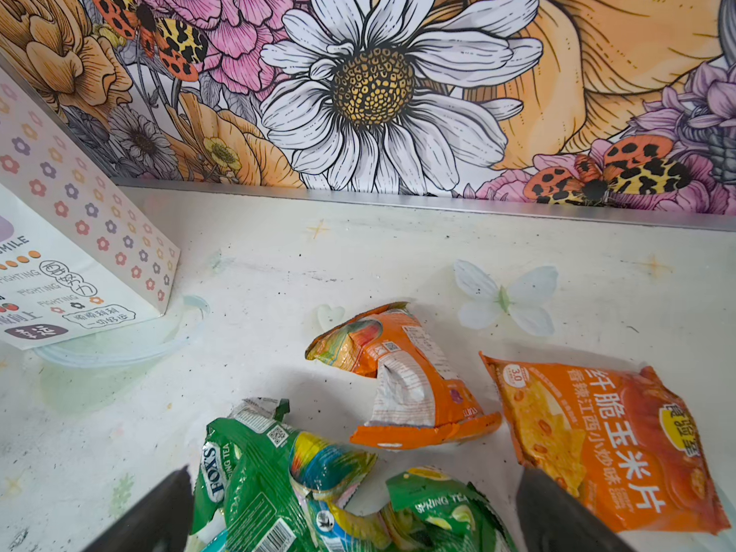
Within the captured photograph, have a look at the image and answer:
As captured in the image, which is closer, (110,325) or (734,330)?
(734,330)

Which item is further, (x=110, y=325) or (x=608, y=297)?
(x=110, y=325)

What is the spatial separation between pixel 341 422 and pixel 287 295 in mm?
163

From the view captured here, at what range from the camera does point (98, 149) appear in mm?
656

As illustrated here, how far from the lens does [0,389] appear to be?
0.412 metres

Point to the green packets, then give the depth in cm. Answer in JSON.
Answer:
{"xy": [280, 492], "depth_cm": 23.2}

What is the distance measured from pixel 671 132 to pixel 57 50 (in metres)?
0.787

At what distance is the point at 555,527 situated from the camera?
7.2 cm

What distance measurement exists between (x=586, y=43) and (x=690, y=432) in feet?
0.976

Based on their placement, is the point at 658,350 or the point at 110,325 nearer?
the point at 658,350

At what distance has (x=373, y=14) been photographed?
0.341 metres

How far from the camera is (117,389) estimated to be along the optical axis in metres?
0.378

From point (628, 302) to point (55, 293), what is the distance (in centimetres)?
58.8

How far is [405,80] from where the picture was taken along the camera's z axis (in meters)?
0.378

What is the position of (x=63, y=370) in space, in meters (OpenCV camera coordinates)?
(-0.389, 0.113, 0.409)

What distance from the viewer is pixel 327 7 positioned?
349mm

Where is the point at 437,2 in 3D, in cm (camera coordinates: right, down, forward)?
(6.2, -22.9, 31.9)

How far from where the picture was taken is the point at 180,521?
7.8 centimetres
